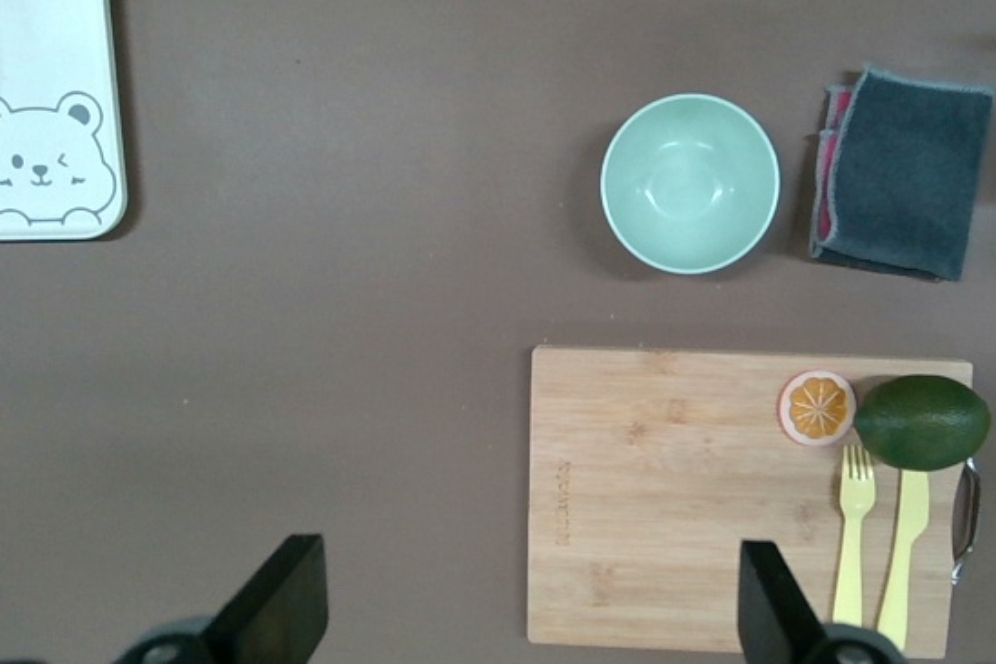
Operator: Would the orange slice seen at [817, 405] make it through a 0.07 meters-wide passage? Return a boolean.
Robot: True
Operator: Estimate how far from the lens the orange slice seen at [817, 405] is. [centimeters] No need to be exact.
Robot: Approximately 52 centimeters
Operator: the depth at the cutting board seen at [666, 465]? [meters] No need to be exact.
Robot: Approximately 0.53 meters
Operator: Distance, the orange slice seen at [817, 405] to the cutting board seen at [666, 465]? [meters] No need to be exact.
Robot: Approximately 0.12 meters
